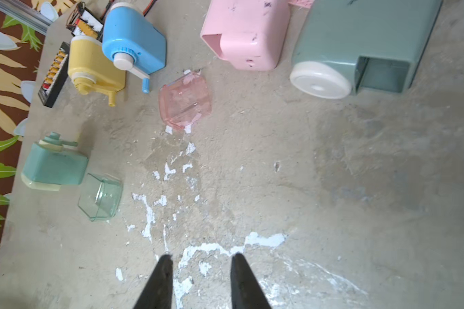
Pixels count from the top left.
In the wrist view, the vertical jog that puts the tool tip in line with the pink pencil sharpener seen at (x=247, y=19) is 3.3in up.
Projected onto the approach axis, the distance from the fingertips to the pink pencil sharpener seen at (x=247, y=19) comes to 7.2in.
Aligning the TCP with the pink pencil sharpener seen at (x=247, y=19) requires a shift to the right.
